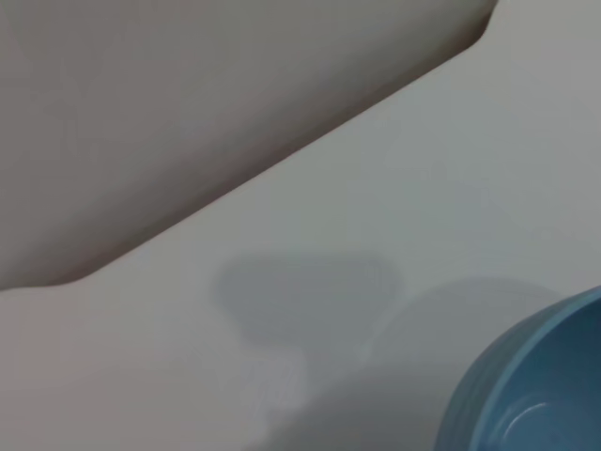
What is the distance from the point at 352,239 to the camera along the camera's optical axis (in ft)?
1.122

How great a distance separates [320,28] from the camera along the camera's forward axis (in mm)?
355

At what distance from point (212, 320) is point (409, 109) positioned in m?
0.192

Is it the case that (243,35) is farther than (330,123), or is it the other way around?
(330,123)

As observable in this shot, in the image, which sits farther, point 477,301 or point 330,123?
point 330,123

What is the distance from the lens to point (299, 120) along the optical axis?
417mm

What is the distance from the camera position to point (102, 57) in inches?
10.95

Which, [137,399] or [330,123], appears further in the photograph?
[330,123]

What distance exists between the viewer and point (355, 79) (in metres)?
0.420

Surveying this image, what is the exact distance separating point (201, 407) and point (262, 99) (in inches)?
7.66

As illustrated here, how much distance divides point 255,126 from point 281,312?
5.42 inches

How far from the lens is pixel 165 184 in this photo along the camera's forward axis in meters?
0.383

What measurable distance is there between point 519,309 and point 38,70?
0.885 feet

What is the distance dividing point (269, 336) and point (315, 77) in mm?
181

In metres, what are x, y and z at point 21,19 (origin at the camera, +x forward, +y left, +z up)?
(0.240, 0.114, 0.087)

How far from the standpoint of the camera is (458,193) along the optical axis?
350mm

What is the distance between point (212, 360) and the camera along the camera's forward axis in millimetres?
313

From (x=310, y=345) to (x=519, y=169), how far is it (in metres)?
0.169

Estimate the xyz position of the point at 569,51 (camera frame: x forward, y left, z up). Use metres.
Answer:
(0.398, -0.190, 0.122)

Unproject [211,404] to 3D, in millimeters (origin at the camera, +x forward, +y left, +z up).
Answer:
(302, 43, -93)

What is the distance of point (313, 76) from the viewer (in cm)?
38.8
